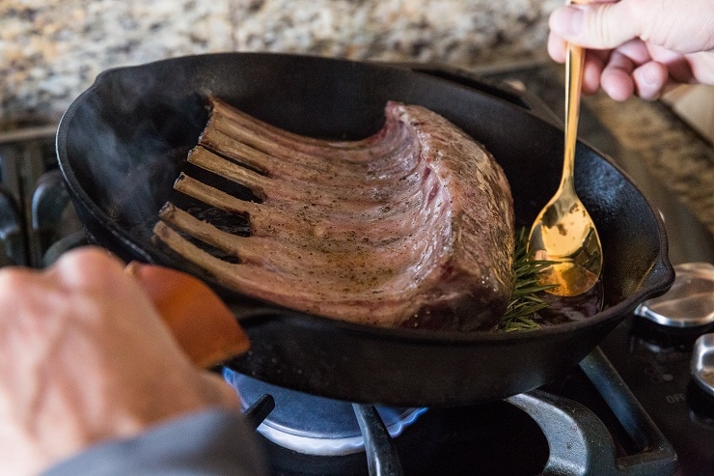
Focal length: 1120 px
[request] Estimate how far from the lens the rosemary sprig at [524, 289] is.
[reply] Looks like 54.7 cm.
